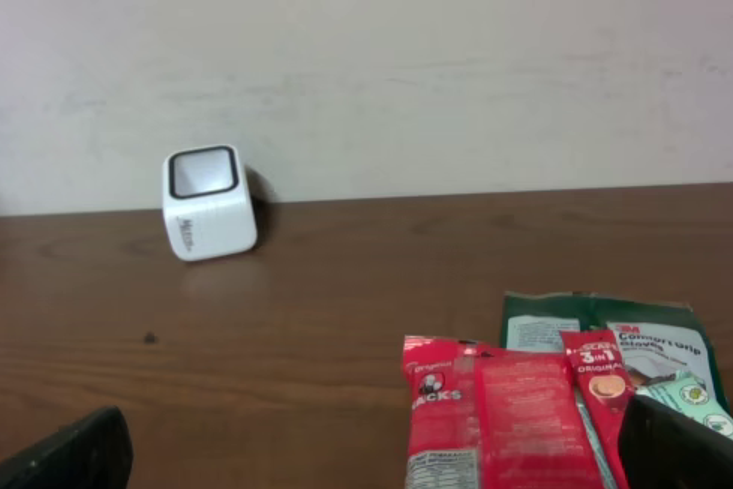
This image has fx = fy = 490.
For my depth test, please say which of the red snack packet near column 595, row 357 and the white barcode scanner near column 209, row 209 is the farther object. The white barcode scanner is further away.
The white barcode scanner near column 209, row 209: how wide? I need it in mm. About 85 mm, judging by the image.
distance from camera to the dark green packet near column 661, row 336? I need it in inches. Looks like 13.1 in.
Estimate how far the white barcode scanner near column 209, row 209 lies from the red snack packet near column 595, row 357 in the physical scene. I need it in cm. About 36.7 cm, straight-line.
